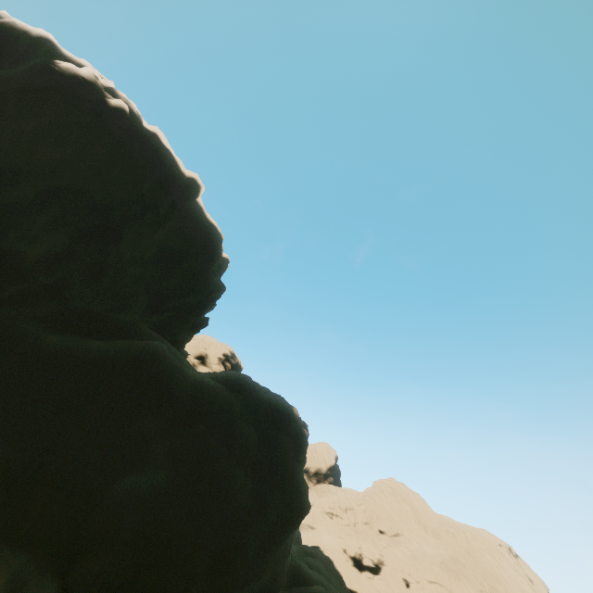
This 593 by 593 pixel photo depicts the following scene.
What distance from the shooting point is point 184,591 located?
14.1 meters

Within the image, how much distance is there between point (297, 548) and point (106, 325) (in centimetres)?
3443

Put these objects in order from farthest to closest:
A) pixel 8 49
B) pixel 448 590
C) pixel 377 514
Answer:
pixel 377 514, pixel 448 590, pixel 8 49

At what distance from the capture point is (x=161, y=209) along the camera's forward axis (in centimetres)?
3028

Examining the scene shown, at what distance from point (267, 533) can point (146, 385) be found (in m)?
12.5

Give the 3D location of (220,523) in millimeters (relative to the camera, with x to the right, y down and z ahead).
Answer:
(-4282, 12743, 16609)

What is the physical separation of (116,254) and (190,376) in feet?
40.7

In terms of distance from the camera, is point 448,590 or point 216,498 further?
point 448,590

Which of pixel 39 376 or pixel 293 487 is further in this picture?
pixel 293 487

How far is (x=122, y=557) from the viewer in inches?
542

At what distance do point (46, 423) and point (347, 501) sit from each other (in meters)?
72.0

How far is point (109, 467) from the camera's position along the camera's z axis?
17.8 meters

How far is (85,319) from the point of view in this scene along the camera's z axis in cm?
2370

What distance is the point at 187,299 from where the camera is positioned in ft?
115

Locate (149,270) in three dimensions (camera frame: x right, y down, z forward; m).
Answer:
(-15.09, -2.71, 30.47)

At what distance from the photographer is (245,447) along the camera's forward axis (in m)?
20.8

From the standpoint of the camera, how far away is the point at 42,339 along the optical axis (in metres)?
19.0

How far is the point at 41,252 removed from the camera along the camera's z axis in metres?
22.4

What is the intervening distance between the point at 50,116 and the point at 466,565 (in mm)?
82454

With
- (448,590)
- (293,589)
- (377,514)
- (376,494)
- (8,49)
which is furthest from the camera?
(376,494)

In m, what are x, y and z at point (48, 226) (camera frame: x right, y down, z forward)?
(-18.23, -5.15, 21.81)

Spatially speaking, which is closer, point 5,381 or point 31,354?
point 5,381

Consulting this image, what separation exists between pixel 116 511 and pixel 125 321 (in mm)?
15086
